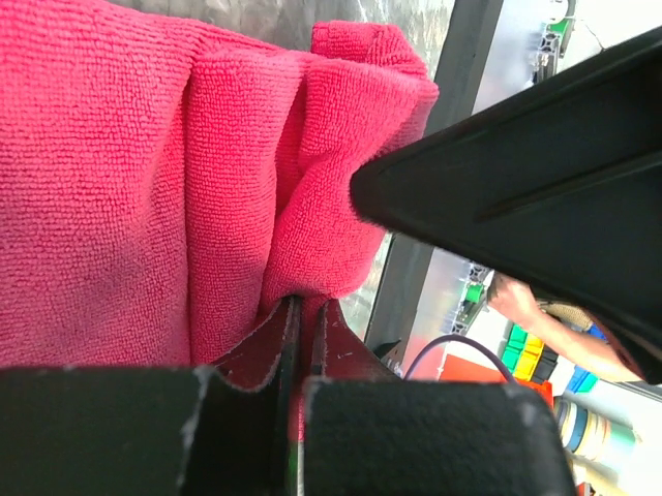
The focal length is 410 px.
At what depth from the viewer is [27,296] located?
0.272 feet

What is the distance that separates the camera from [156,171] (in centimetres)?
9.7

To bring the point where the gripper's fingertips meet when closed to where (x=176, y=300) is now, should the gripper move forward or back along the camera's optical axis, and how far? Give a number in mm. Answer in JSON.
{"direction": "back", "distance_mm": 36}

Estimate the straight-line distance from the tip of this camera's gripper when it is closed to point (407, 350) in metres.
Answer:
0.327

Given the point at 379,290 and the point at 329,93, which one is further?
the point at 379,290

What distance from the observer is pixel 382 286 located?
1.027 feet

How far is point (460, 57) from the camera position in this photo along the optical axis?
304mm

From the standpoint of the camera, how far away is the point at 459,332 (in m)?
0.790

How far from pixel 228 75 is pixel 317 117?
0.082ft

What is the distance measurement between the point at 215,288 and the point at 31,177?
0.054 m

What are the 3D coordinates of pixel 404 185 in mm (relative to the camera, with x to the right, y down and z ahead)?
(19, -17, 104)

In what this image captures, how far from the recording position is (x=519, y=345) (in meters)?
2.001

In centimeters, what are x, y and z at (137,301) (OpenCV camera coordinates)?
(-5.0, 1.3, 10.4)

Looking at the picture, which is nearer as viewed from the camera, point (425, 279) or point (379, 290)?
point (379, 290)

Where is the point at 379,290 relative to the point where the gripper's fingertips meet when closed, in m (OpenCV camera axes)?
(0.044, 0.013, 0.164)

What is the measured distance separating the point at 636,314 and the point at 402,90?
0.252 feet

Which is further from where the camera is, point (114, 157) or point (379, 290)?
point (379, 290)

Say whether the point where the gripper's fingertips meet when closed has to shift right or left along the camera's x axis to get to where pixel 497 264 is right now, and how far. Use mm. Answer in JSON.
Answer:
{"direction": "right", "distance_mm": 47}

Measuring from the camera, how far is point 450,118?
0.327 m

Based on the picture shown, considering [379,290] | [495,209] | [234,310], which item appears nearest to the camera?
[495,209]

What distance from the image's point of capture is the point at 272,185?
112 mm

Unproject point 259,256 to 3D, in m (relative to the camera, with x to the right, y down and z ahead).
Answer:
(-0.020, 0.002, 0.118)

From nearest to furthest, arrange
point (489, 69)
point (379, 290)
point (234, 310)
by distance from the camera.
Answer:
point (234, 310) < point (379, 290) < point (489, 69)

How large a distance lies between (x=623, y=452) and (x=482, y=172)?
259.6cm

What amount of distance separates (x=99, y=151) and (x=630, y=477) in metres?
2.698

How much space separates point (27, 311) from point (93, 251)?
0.058ft

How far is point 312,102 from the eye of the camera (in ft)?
0.348
